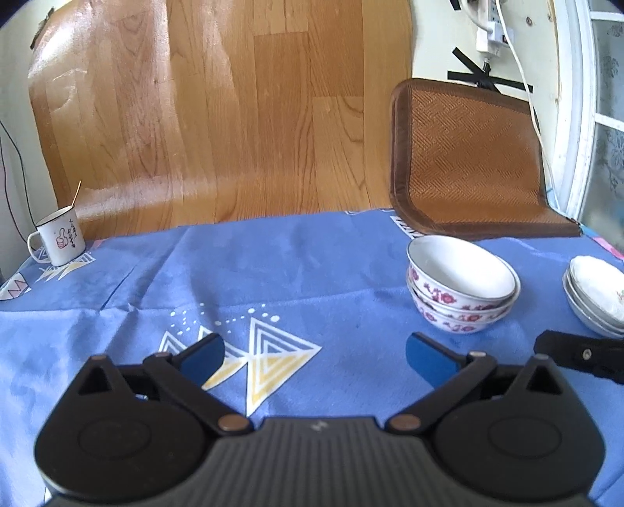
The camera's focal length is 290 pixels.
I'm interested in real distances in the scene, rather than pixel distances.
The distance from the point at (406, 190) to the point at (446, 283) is 28.7 centimetres.
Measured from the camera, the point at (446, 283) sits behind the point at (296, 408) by 6.3 centimetres.
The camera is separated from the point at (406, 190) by 47.6 centimetres.
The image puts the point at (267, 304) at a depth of 26.1 centimetres.
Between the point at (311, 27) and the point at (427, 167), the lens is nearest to the point at (311, 27).
